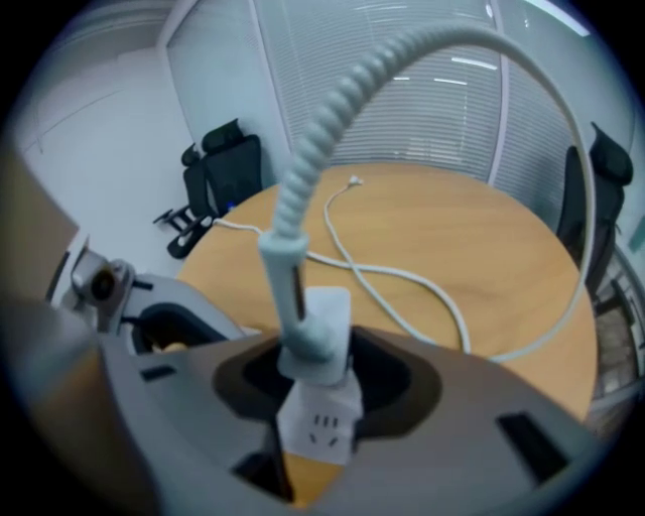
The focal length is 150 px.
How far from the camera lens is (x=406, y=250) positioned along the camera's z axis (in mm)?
210

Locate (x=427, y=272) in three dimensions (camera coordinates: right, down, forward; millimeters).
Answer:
(134, 25, 176)

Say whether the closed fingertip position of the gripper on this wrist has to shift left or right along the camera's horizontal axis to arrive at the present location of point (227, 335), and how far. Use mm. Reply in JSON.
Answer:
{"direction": "left", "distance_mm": 66}

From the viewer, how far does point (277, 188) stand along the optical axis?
1.786 feet

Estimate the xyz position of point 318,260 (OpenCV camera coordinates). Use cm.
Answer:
(-1.0, 1.0, 21.9)

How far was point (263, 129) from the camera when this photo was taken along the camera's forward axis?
752mm

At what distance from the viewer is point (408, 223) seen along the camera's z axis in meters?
0.258

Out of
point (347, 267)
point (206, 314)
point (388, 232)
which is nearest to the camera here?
point (206, 314)

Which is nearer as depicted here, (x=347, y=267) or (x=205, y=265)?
(x=347, y=267)

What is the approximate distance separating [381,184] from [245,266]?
415 millimetres

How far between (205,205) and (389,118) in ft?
4.855

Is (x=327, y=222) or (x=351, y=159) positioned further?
(x=351, y=159)

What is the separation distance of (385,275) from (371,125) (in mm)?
735

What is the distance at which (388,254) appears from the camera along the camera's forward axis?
0.210 metres

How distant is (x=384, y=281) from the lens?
178 millimetres

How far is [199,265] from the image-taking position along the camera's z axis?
271mm

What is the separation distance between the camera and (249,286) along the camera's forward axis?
0.678ft

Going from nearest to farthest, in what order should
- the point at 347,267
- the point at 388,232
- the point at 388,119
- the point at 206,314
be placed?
the point at 206,314
the point at 347,267
the point at 388,232
the point at 388,119

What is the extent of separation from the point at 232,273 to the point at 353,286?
0.660 feet

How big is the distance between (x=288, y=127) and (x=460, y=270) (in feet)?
3.259

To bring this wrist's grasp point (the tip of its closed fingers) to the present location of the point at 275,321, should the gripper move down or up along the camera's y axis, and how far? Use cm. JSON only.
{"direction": "down", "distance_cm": 2.6}

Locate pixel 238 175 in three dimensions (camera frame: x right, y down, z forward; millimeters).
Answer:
(-592, -526, 877)

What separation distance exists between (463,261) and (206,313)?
0.303 metres

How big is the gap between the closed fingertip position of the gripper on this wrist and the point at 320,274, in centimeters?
9.7

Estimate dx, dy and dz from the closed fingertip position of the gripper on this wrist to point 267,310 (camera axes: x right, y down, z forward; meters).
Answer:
(-0.065, 0.018, 0.066)

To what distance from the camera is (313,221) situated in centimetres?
30.8

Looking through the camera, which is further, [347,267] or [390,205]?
[390,205]
